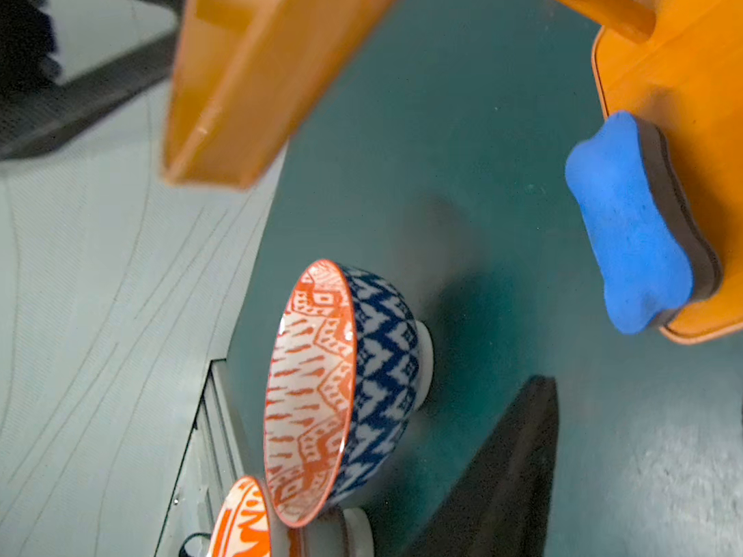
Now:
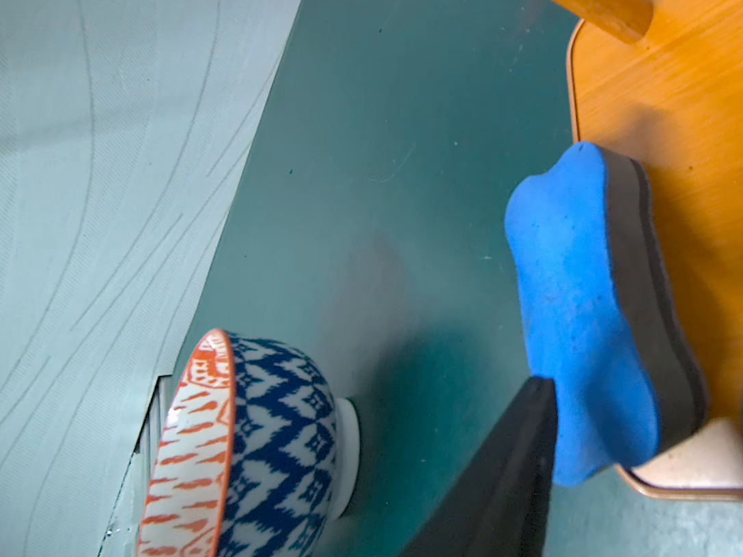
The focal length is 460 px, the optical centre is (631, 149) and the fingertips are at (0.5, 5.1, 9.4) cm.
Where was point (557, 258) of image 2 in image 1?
[609, 190]
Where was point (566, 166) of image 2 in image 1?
[607, 130]
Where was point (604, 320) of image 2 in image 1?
[649, 222]
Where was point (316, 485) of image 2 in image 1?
[407, 398]
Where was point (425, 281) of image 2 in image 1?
[478, 225]
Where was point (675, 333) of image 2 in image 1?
[694, 227]
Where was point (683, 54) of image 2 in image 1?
[680, 46]
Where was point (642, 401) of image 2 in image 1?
[681, 266]
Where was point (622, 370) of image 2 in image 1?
[663, 252]
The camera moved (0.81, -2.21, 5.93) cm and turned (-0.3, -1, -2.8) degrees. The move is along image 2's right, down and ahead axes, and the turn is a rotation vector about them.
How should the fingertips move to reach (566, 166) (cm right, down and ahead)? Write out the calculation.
Match in image 1: (607, 130)
Lens distortion: small, but non-square pixels can throw off triangulation
Estimated depth ≈ 13.0 cm
Right of the camera = (x − centre x) × depth ÷ focal length = (566 − 631) × 13.0 ÷ 460 = -1.8 cm
Down from the camera = (y − centre y) × depth ÷ focal length = (166 − 149) × 13.0 ÷ 460 = 0.5 cm
Offset = (right, down, depth) − fingertips = (-1.8, 0.5, 13.0) − (0.5, 5.1, 9.4) = (-2.3, -4.6, 3.6) cm
Between the fingers? no
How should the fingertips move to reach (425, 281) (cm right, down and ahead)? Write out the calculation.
Match in image 1: (478, 225)
Lens distortion: small
With the camera's turn undone = (478, 225) rotated by (0.3, 1, 2.8) degrees = (484, 215)
Parallax in y = 215 − 281 = -66 px
Pixels from centre = 215 − 149 = 66 px
Depth = (focal length × move down − pixels from centre × move ahead) ÷ parallax = (460 × (-2.21) − 66 × 5.93) ÷ (-66) = (-1016.6 − 391.38) ÷ (-66) = -1407.98 ÷ (-66) = 21.3 cm
Right of the camera ≈ -9.6 cm
Down from the camera ≈ 5.8 cm
Offset = (right, down, depth) − fingertips = (-9.6, 5.8, 21.3) − (0.5, 5.1, 9.4) = (-10.1, 0.7, 11.9) cm
Between the fingers? no
